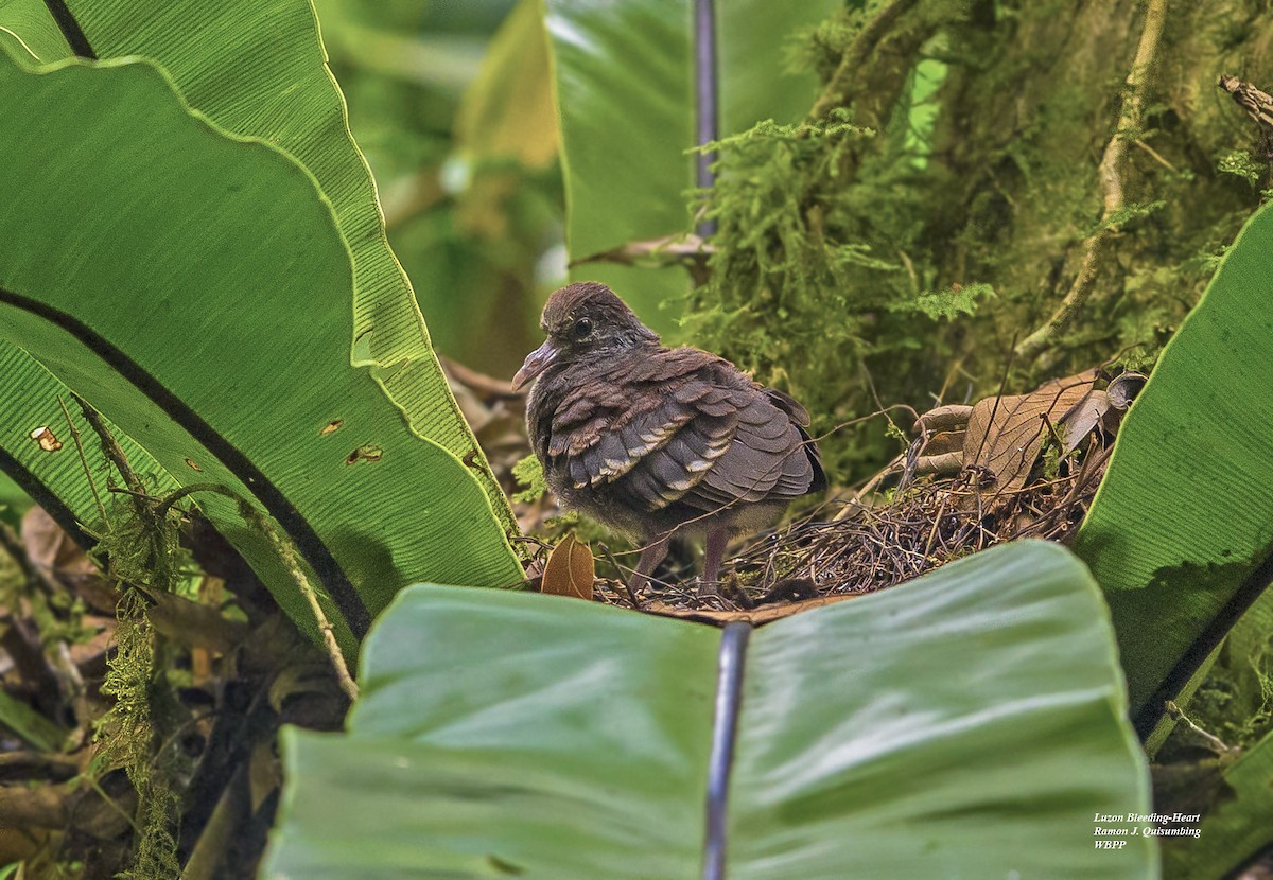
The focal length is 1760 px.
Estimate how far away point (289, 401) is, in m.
0.670
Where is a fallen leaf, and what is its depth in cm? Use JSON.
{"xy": [743, 614], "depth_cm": 70.1}
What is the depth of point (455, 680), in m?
0.590
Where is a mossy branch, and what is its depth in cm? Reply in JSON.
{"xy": [288, 565], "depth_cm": 71.7}
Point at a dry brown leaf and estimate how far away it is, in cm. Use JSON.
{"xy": [1021, 427], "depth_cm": 81.1}
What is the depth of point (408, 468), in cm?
69.4
